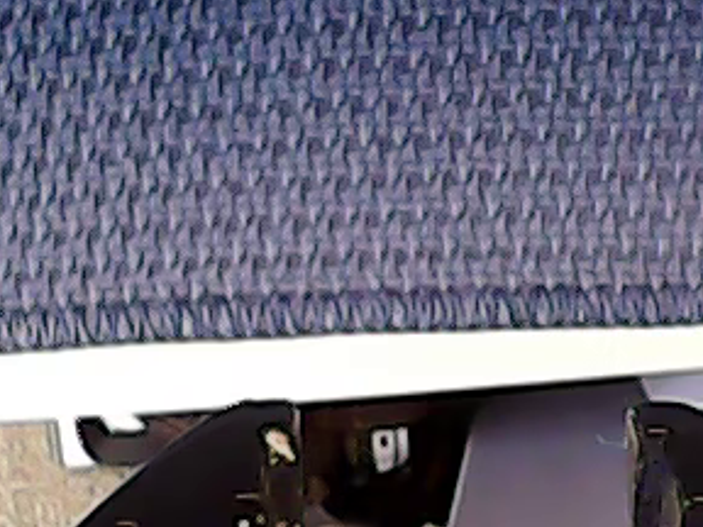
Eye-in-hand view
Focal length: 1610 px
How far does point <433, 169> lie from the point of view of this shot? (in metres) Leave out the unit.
0.273
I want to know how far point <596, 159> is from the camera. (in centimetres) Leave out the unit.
27.0
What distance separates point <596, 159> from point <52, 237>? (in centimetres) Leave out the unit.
9.5
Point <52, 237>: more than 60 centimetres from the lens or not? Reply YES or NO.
NO
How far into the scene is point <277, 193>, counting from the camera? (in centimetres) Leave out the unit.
27.6
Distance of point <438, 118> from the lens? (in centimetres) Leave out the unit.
27.1
